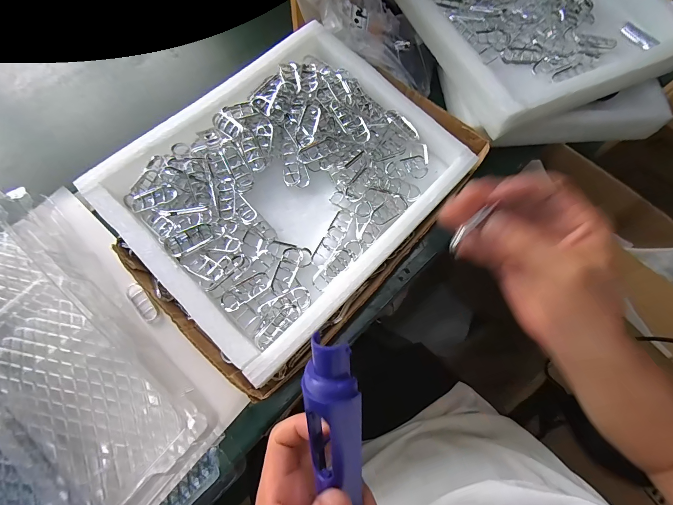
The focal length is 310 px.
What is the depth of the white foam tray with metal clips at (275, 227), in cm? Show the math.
Edges: (167, 291), (393, 84)
Actual size ≈ 34.8 cm
Size in pixels = √((393 − 167)² + (291 − 84)²) = 306 px
Depth = focal length × actual size / size in pixels = 310 × 34.8 / 306 = 35.3 cm
